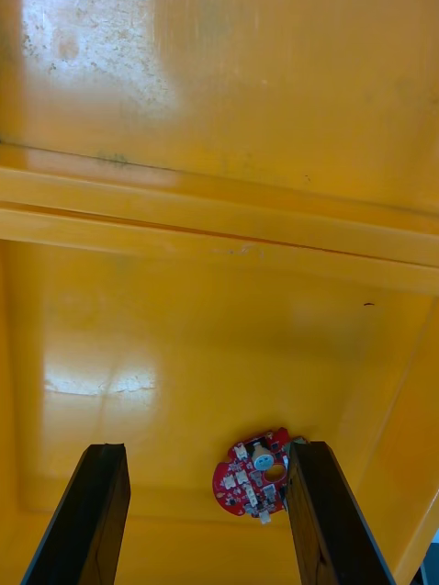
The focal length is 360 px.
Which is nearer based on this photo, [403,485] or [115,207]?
[115,207]

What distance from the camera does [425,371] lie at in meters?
0.27

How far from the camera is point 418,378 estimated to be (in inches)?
10.84

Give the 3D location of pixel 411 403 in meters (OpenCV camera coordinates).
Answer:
(0.147, 0.085, 0.279)

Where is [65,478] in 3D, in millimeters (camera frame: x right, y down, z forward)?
(-134, 163, 313)

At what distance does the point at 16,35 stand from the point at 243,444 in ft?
1.01

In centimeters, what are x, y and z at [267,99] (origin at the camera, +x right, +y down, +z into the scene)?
(2.8, -11.1, 20.5)

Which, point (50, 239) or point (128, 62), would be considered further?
point (128, 62)

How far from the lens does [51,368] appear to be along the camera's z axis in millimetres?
268

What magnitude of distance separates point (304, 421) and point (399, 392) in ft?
0.26

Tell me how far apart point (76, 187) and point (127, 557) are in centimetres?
31.5

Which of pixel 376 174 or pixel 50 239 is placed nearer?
pixel 50 239

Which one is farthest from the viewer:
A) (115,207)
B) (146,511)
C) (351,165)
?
(146,511)

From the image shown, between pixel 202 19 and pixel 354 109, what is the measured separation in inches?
3.89

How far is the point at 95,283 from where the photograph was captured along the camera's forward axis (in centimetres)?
24.3

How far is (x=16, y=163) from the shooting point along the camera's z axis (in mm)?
170

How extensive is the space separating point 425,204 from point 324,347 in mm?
119

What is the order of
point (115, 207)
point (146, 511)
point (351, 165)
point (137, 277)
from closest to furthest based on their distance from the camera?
1. point (115, 207)
2. point (351, 165)
3. point (137, 277)
4. point (146, 511)

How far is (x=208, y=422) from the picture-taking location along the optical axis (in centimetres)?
29.6

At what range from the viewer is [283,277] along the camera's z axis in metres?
0.25

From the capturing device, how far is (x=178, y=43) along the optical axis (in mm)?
191

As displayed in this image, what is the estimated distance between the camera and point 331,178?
0.22 metres

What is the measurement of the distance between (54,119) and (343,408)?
291 mm
